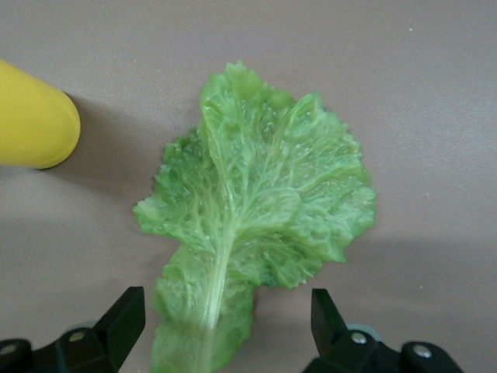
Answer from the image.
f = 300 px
**The arm must reach the yellow bottle at pixel (39, 116), starting from the lettuce; which direction across the image is that, left or right?**
left

**Which of the yellow bottle at pixel (39, 116) or the lettuce leaves more empty space between itself and the top of the image?**
the lettuce

**Suppose a camera move to centre the yellow bottle at pixel (39, 116) is too small. Which side of centre will the yellow bottle at pixel (39, 116) still be on, right or left?**
left

